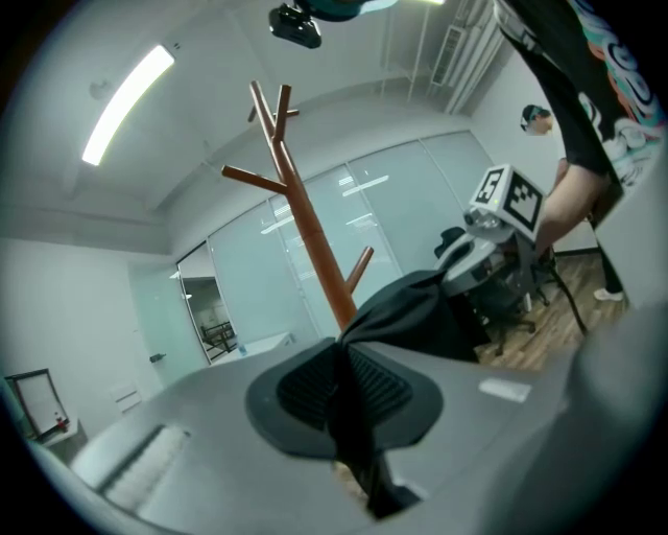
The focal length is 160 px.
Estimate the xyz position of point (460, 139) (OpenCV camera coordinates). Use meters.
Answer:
(1.923, -1.937, 1.631)

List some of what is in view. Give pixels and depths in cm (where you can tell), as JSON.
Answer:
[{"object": "rack", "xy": [308, 225], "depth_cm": 21.0}, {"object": "black cloth", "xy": [402, 313]}]

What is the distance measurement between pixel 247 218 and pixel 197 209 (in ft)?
3.591

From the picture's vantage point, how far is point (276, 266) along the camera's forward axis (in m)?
1.825

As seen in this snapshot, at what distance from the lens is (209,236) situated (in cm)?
194.3

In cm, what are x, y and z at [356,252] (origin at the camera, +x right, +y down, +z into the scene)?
(23.5, -14.6, 176.7)

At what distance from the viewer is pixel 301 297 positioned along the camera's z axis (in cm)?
178.3

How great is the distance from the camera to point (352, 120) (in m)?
1.779

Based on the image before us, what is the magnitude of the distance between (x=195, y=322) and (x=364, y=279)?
9.898 feet

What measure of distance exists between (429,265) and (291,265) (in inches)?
63.84

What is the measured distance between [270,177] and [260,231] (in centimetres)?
75.4

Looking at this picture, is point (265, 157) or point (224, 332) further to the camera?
point (224, 332)

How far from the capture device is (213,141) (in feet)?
4.814

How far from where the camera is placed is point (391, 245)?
5.684 feet

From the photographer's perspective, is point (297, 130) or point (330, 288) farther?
point (297, 130)

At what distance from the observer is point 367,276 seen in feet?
5.733

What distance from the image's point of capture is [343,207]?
1791mm
